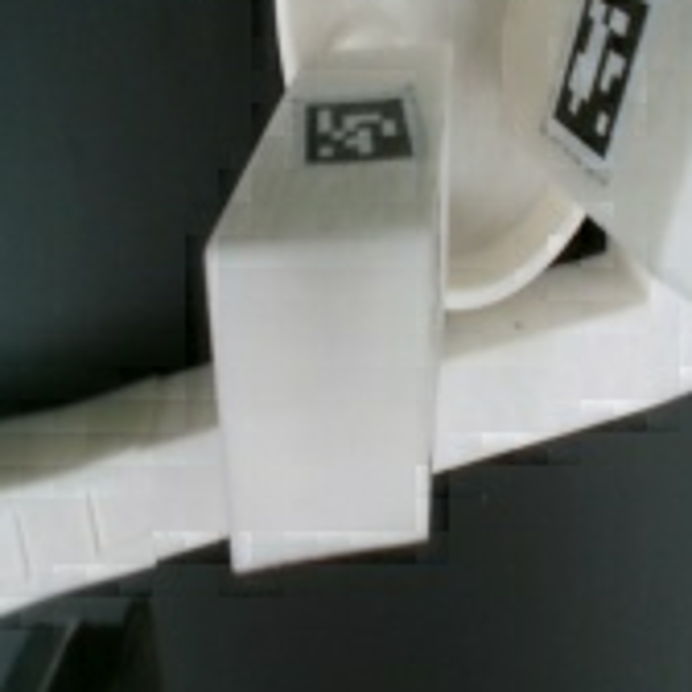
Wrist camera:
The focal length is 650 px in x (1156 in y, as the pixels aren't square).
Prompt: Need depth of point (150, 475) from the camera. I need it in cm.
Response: 19.0

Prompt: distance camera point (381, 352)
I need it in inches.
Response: 4.2

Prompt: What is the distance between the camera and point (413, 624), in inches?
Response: 9.6

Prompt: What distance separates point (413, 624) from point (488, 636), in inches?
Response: 1.2

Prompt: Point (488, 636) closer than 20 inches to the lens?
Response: yes

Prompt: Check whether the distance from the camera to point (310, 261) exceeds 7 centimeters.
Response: yes

